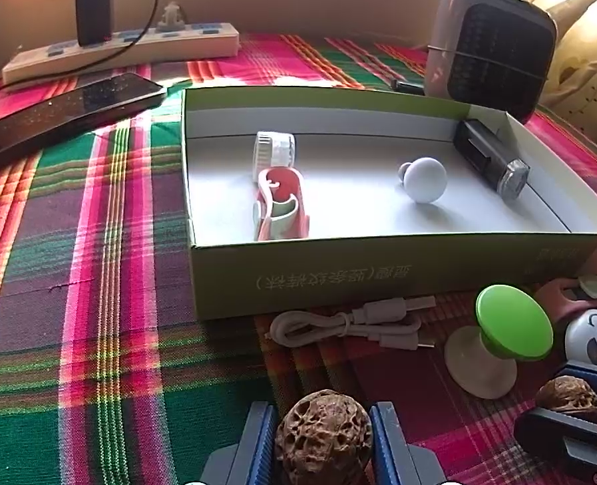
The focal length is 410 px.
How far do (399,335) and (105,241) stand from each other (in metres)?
0.135

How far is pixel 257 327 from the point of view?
0.488ft

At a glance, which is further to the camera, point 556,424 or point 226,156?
point 226,156

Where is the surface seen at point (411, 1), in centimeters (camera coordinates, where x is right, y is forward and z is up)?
(16.3, 53.6, 37.7)

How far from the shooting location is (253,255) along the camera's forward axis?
12.8 centimetres

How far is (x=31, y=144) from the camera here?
0.744 feet

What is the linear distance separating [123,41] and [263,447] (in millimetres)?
414

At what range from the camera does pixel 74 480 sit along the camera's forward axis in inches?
3.81

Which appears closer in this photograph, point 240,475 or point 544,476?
point 240,475

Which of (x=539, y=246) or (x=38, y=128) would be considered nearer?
(x=539, y=246)

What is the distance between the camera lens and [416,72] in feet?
1.519

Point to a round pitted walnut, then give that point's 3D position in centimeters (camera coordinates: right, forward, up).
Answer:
(322,444), at (0.6, 9.3, -5.0)

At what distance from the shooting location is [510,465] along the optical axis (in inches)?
4.53

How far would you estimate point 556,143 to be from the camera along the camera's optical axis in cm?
37.8

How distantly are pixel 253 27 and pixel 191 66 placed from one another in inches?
8.30

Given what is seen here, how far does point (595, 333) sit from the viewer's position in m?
0.141

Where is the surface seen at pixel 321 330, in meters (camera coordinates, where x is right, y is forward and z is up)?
(0.008, 0.142, -0.031)

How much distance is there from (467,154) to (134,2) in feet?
1.544
